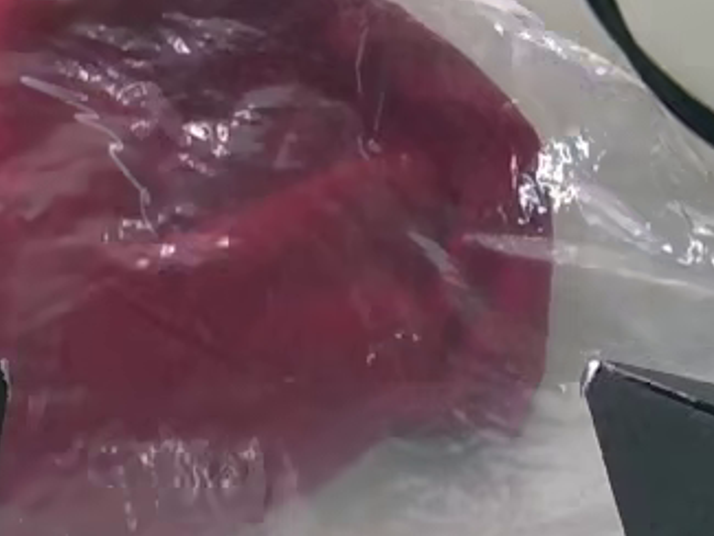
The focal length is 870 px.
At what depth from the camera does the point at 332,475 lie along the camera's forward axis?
0.570 feet

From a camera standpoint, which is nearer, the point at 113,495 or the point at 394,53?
the point at 113,495

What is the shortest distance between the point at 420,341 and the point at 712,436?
0.110 m

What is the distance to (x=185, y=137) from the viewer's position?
185mm

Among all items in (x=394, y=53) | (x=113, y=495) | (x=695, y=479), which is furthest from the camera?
(x=394, y=53)

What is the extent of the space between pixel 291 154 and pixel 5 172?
0.214 feet

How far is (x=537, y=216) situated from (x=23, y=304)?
13.9 cm

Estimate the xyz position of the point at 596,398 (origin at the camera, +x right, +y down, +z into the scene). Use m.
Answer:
(0.028, 0.016, 0.106)

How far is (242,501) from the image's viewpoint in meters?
0.157

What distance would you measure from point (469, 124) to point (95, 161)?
4.09 inches

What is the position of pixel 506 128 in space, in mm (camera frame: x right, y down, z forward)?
(38, -36, 236)

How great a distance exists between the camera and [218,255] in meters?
0.164

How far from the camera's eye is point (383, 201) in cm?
20.4

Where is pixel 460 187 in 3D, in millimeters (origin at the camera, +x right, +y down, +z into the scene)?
(25, -20, 226)

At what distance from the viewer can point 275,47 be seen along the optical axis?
21.6 centimetres

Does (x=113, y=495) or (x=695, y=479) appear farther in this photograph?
(x=113, y=495)

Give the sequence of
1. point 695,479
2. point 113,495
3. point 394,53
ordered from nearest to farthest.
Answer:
point 695,479
point 113,495
point 394,53

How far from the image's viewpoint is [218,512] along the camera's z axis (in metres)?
0.153

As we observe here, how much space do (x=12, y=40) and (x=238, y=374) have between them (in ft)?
0.295

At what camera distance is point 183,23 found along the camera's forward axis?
0.207m

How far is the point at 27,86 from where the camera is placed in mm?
175

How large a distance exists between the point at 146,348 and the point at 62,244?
2.4 cm
